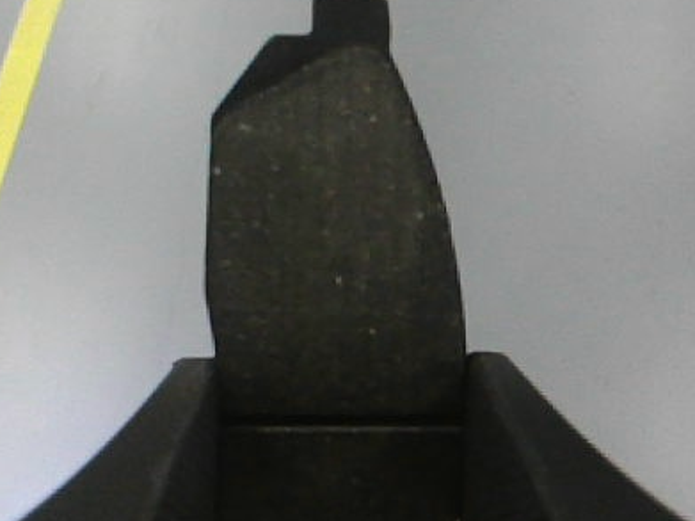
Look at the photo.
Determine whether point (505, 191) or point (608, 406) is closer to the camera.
point (505, 191)
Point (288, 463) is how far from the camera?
roughly 136 mm
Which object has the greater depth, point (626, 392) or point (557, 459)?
point (626, 392)
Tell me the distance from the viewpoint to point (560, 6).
roughly 1231 mm
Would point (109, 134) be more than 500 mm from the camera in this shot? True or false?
true
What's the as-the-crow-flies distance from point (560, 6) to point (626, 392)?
roughly 601 mm
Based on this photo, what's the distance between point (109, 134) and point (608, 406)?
roughly 883 mm
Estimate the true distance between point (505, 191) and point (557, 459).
roughly 1122 mm
